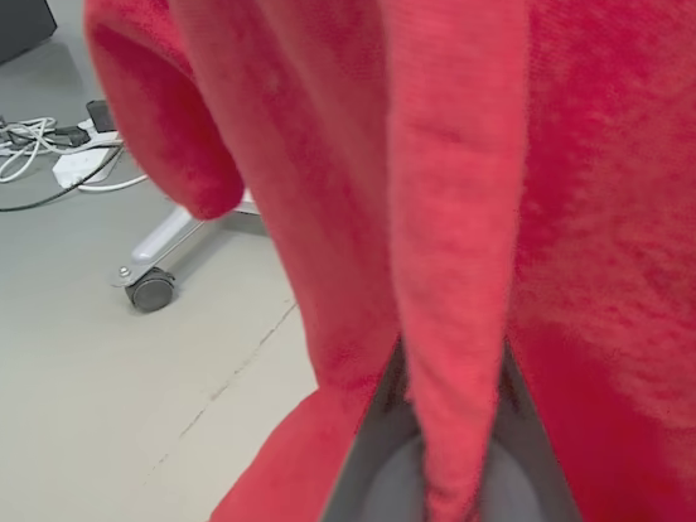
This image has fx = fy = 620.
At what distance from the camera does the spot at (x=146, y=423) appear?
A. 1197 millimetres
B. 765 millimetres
B
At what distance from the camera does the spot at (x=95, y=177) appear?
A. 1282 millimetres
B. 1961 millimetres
A
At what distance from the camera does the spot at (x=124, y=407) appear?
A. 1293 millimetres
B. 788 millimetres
B
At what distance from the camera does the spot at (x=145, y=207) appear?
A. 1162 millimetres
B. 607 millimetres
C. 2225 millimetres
A
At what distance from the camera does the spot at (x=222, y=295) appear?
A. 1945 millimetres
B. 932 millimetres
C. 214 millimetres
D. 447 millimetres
B
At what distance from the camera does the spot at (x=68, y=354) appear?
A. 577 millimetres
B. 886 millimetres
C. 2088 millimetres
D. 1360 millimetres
B
